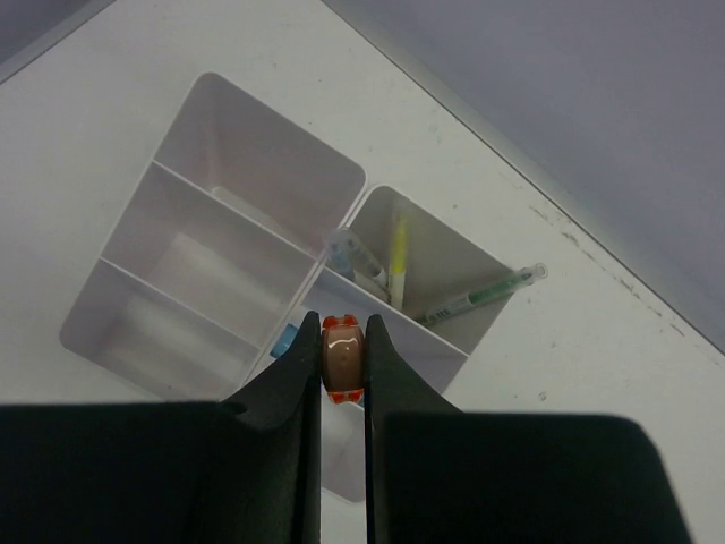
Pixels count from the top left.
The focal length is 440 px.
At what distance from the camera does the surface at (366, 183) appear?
22 centimeters
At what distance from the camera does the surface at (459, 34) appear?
37 centimeters
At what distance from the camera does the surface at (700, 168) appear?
34 centimeters
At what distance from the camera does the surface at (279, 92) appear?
36 centimeters
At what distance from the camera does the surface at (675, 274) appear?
44 centimeters
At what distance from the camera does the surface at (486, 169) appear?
41 centimeters
